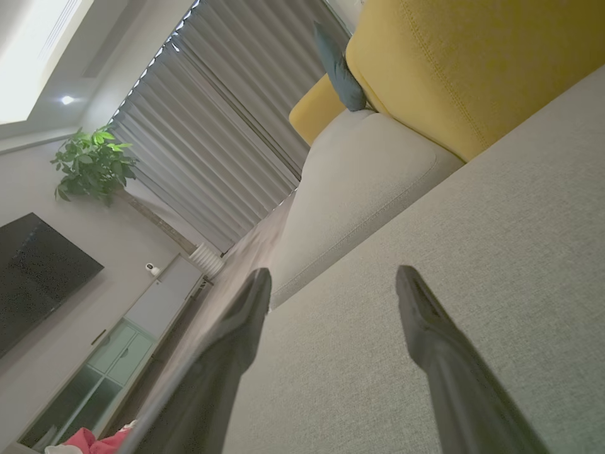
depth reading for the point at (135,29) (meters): 3.54
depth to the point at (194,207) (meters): 4.32
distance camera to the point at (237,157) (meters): 4.01
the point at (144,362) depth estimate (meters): 2.32
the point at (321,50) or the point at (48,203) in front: point at (321,50)
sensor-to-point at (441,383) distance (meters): 0.07
